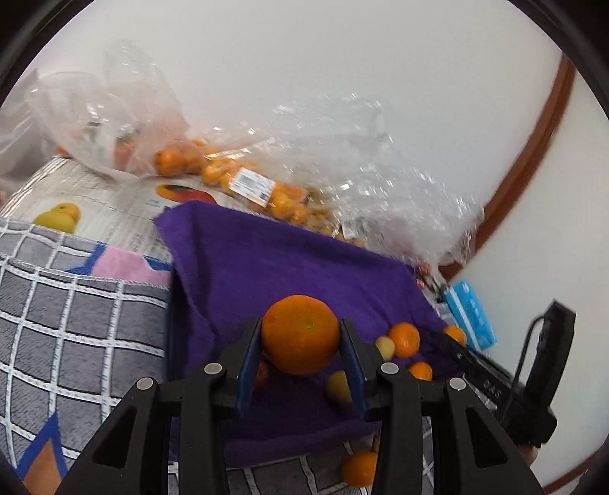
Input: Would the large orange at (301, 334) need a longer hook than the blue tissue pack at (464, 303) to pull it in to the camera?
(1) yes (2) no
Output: (2) no
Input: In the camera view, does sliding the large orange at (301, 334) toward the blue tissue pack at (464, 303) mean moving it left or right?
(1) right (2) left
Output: (1) right
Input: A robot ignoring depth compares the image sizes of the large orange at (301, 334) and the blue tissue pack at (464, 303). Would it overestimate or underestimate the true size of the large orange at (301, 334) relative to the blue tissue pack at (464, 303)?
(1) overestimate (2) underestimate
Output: (1) overestimate
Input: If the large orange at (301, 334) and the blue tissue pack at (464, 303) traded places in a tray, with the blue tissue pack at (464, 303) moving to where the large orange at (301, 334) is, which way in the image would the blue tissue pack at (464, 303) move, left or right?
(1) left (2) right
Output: (1) left
